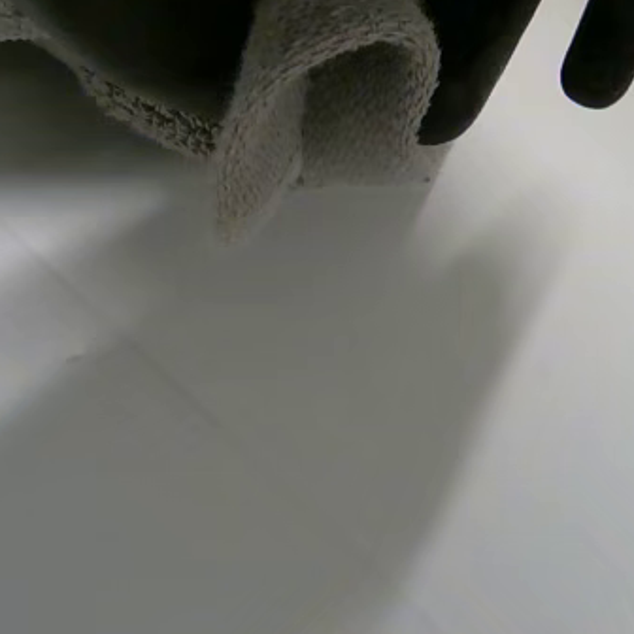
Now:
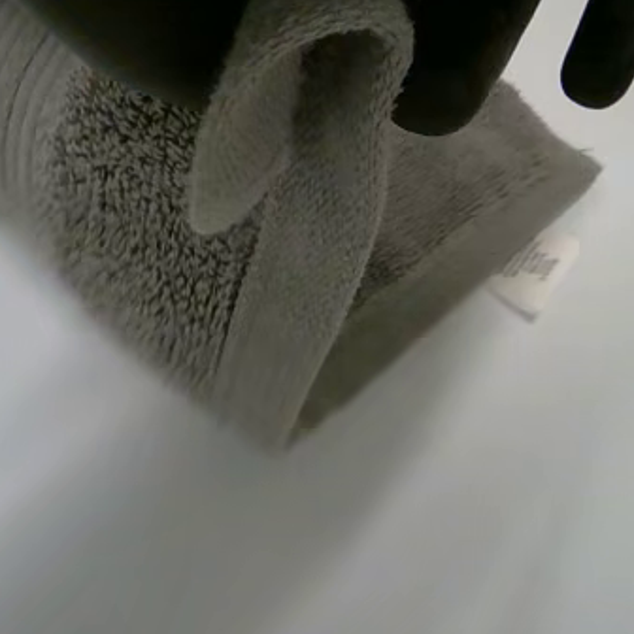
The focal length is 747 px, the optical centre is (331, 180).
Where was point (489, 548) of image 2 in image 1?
out of view
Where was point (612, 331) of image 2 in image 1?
out of view
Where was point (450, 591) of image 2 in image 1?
out of view
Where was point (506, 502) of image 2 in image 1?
out of view
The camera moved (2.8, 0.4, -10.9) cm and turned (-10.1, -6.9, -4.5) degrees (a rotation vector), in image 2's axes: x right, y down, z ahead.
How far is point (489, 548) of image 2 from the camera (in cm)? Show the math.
Match in image 1: out of view, so can't triangulate
Depth ≈ 21.8 cm
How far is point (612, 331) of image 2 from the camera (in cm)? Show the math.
Match in image 1: out of view, so can't triangulate
Depth ≈ 28.5 cm
